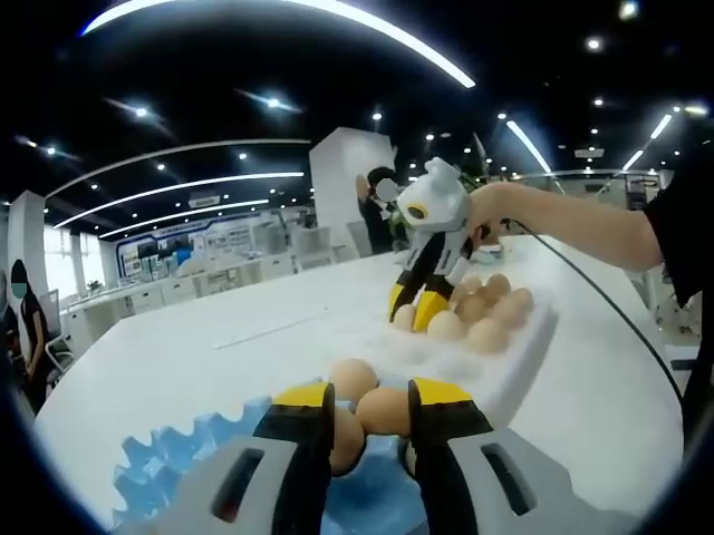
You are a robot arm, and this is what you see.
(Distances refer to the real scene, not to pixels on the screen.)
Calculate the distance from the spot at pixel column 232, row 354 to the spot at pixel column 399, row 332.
26 centimetres.
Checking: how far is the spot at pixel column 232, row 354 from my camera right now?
31 centimetres.
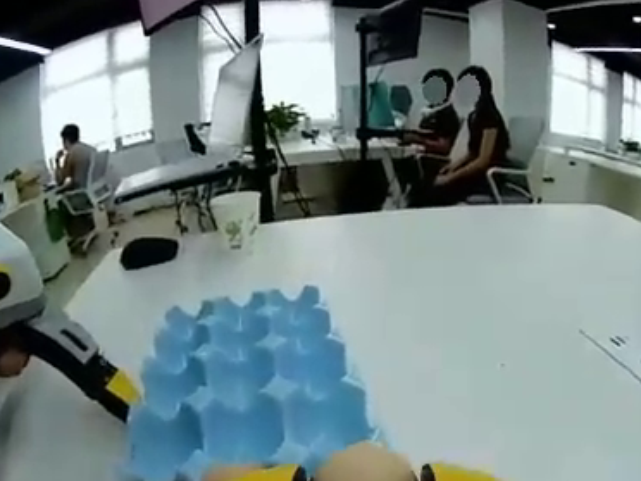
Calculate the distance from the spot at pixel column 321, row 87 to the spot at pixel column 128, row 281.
433 centimetres.
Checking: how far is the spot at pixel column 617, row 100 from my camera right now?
451 centimetres.
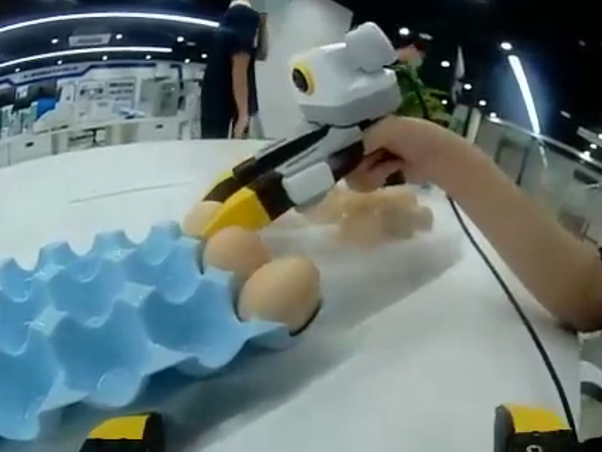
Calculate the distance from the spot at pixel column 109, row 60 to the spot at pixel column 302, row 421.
631 centimetres.
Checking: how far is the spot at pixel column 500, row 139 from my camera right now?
437 centimetres.
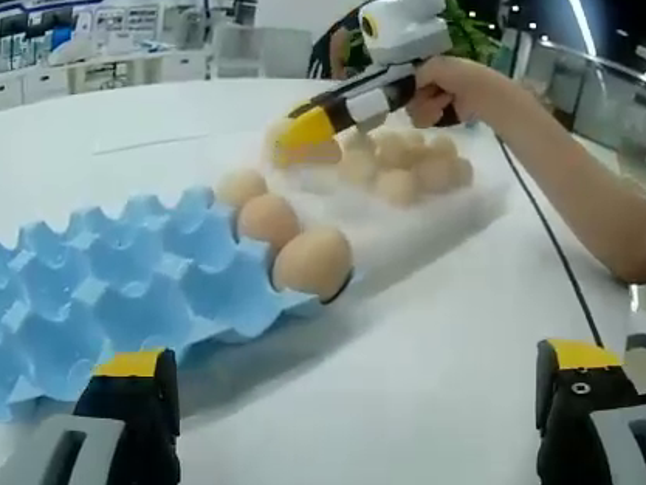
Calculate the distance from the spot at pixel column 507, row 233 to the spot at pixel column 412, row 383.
22 centimetres.
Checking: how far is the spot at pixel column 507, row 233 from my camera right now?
31 centimetres.
